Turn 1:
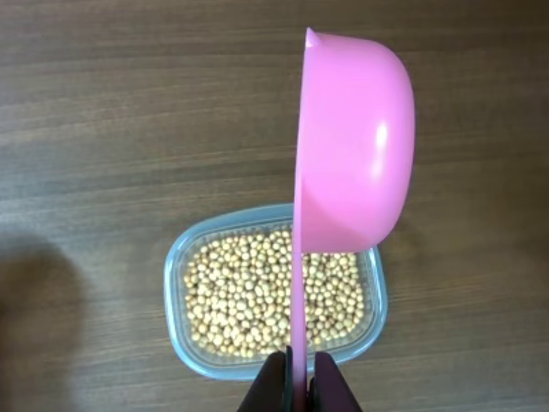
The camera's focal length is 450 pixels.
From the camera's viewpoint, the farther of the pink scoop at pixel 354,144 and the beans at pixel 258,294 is the beans.
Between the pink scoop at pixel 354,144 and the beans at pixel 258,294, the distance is 25 cm.
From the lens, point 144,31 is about 45 cm away.
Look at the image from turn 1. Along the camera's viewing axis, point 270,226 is 35 cm out.
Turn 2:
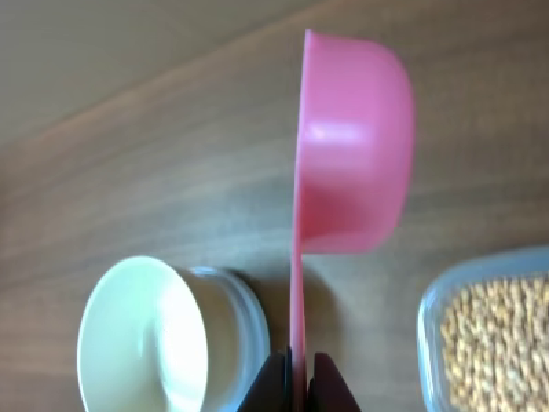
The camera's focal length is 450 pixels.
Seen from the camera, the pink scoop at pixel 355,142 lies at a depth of 11 cm.
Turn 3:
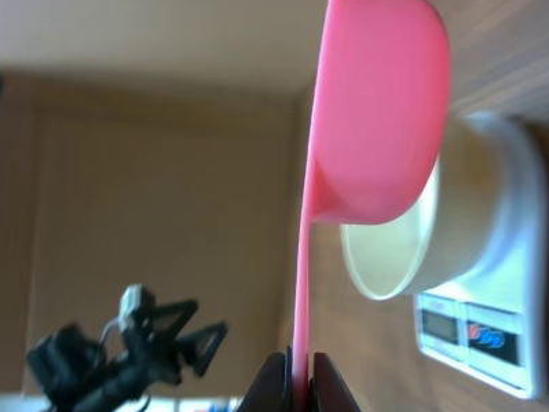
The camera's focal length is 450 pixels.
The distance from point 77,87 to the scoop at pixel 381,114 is 115 cm.
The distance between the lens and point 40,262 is 109 cm.
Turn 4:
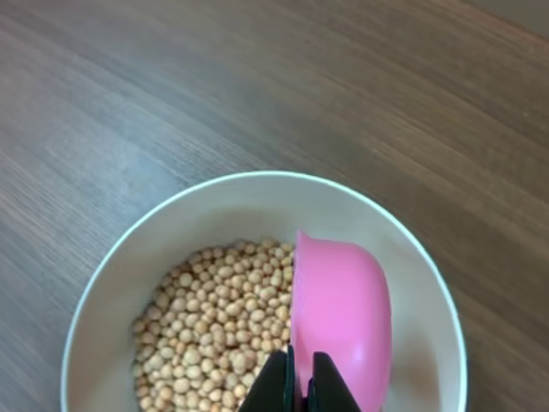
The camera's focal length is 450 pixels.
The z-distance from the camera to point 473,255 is 30 cm.
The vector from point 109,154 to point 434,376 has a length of 28 cm.
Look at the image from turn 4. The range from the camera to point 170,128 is 36 cm.
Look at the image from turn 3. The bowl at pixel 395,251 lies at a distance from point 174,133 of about 84 cm.
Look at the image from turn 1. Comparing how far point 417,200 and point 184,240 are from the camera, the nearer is point 184,240.
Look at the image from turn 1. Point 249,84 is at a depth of 44 cm.
